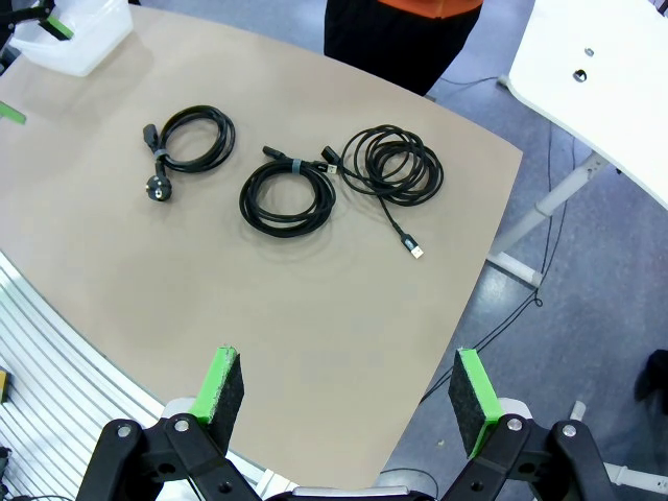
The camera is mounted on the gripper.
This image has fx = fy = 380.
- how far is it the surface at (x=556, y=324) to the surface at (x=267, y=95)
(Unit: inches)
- 55.5 inches
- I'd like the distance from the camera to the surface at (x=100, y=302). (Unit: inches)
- 18.5 inches
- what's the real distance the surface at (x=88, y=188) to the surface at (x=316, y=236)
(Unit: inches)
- 15.4 inches
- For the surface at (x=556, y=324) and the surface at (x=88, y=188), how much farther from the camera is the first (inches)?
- 33.3 inches
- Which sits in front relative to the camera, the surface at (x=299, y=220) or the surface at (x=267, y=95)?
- the surface at (x=299, y=220)
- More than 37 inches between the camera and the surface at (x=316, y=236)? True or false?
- false
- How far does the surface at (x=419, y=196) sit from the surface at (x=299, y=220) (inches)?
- 6.8 inches
